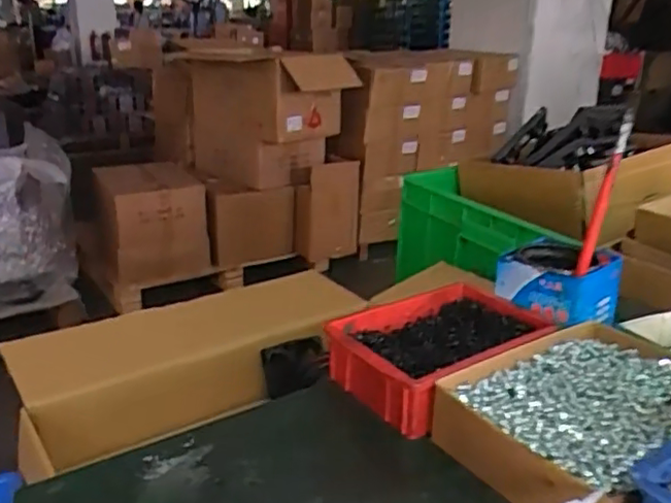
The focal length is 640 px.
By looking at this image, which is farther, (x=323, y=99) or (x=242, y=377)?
(x=323, y=99)

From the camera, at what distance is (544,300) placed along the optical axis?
2.128ft

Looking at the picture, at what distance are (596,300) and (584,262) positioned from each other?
53mm

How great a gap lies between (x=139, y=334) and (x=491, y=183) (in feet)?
2.349

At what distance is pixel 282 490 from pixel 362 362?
13.1 cm

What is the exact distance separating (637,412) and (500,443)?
134 millimetres

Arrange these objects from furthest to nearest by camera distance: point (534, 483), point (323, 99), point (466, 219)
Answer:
1. point (323, 99)
2. point (466, 219)
3. point (534, 483)

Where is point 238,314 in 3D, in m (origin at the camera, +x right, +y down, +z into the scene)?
(-0.152, 0.099, 1.001)

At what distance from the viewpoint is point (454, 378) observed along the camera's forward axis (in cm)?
53.2

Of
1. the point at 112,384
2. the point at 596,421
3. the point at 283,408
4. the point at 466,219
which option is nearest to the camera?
the point at 596,421

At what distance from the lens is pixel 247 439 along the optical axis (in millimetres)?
535

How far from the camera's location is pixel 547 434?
0.474 meters

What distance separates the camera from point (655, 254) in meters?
0.774

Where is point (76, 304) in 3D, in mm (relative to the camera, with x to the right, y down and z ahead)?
(-1015, 208, 2507)

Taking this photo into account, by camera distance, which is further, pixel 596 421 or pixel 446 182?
pixel 446 182

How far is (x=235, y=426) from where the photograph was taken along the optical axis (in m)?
0.551

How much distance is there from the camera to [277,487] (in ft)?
1.584

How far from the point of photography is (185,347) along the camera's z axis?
93.4cm

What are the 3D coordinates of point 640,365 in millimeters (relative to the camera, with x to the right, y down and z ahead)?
(276, 103, 578)

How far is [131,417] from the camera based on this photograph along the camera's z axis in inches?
36.70

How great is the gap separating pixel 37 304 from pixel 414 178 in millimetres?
1780

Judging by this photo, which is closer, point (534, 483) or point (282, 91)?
point (534, 483)
